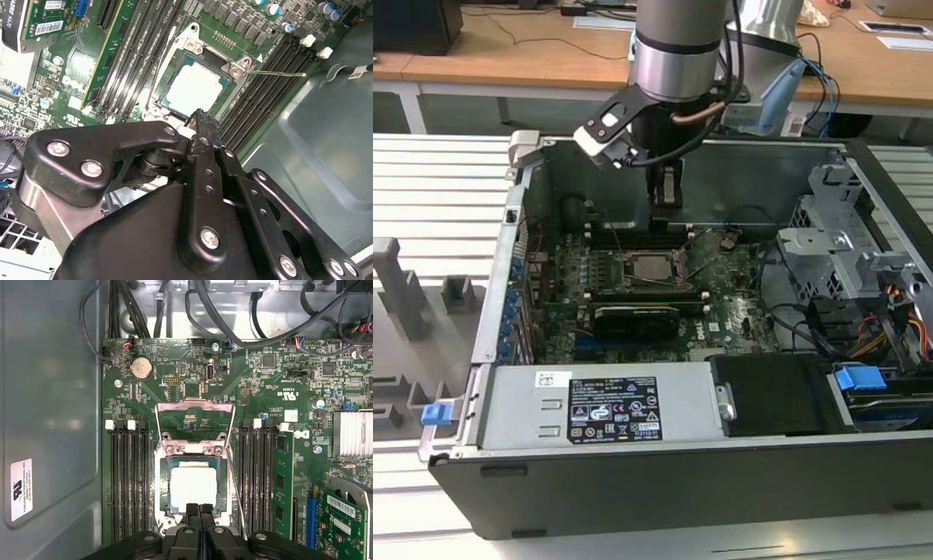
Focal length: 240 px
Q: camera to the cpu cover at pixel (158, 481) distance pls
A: 23.5 centimetres
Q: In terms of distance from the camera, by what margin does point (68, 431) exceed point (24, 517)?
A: 4.6 centimetres
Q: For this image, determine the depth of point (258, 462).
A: 23.2 centimetres
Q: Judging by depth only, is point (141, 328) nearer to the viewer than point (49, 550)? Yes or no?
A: no
